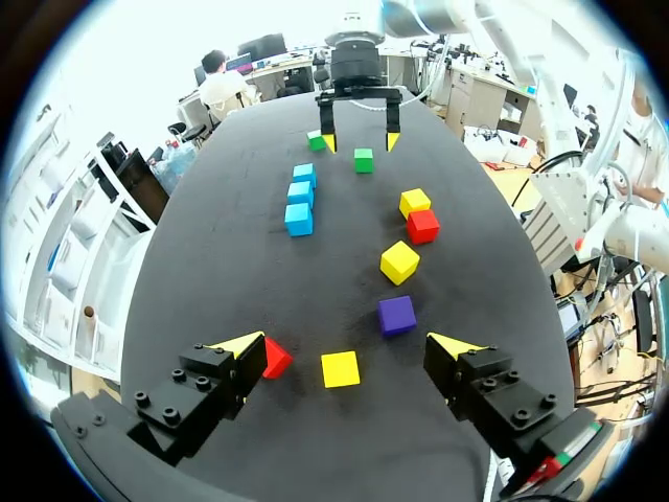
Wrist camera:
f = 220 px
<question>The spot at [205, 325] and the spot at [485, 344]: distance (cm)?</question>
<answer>Approx. 33.2 cm</answer>
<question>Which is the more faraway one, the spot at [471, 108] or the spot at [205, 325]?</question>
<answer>The spot at [471, 108]</answer>
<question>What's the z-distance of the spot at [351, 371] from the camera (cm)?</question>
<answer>Approx. 17.0 cm</answer>
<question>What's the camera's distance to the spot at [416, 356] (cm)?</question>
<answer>Approx. 19.8 cm</answer>
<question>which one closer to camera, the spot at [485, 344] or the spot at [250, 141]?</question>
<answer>The spot at [485, 344]</answer>
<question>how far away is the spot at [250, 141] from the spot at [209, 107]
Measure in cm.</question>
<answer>Approx. 180.5 cm</answer>
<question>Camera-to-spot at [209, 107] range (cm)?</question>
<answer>Approx. 142.8 cm</answer>
